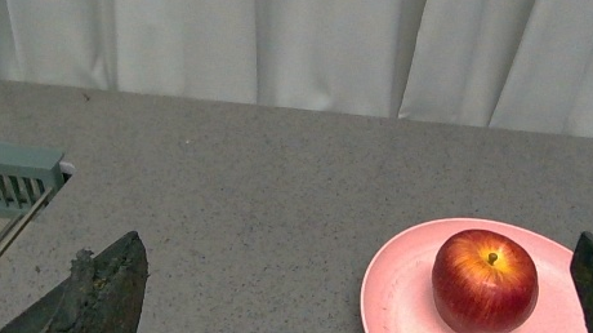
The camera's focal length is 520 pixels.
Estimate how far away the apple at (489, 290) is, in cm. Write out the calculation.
True size ≈ 8.0 cm
Opposite edges: (443, 244), (522, 323)
Size in the image = √((522 − 443)² + (323 − 244)²) = 112 px
Distance = focal length × true size ÷ size in the image = 520 × 8.0 ÷ 112 = 37.1 cm
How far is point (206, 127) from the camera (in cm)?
67.6
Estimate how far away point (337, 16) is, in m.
0.65
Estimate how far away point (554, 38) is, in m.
0.63
